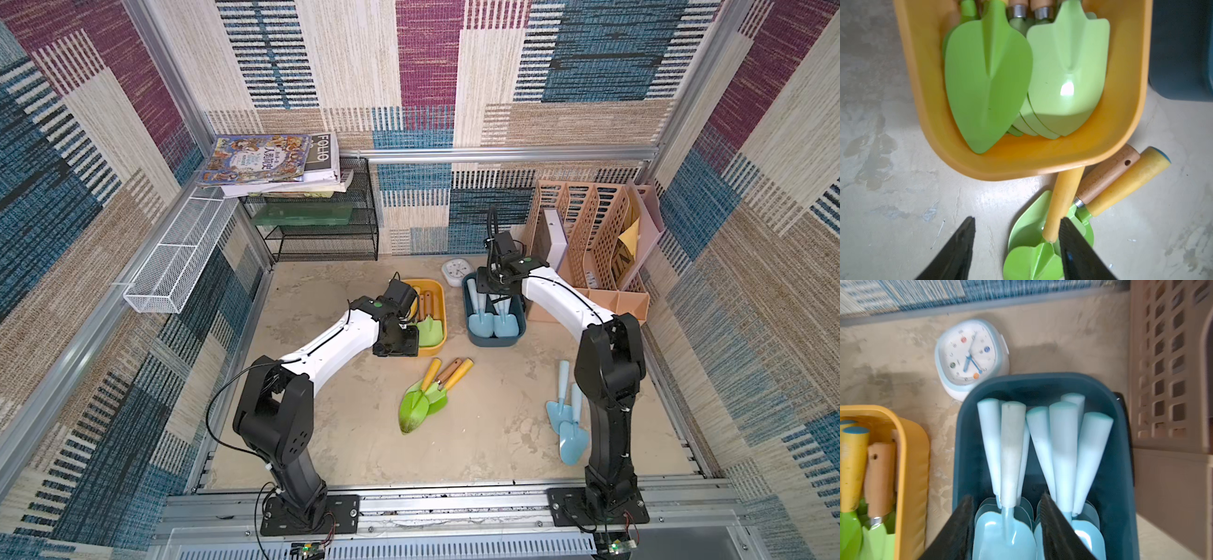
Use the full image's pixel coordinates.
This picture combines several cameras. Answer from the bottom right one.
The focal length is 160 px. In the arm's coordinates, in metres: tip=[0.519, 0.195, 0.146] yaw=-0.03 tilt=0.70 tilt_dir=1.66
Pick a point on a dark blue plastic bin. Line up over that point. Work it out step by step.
Dark blue plastic bin: pixel (1120, 474)
Spot straight below the gripper: (1013, 487)
Error right in the image ≈ 0.100 m
Error up in the image ≈ 0.015 m
Image right, in the arm's axes = (cos(yaw), sin(yaw)) = (cos(-0.03), sin(-0.03)) = (1.000, -0.030)
Image up, in the arm's axes = (-sin(yaw), cos(yaw)) = (0.030, 1.000)
Move = error right × image right + error up × image up = 0.100 × (1.000, -0.030) + 0.015 × (0.030, 1.000) = (0.100, 0.012) m
New position = tip + move = (0.519, 0.195) + (0.100, 0.012) = (0.619, 0.207) m
Distance to move = √(0.100² + 0.012²) = 0.101 m
Lined up already (within 0.02 m)? 0.101 ≥ 0.02, so no
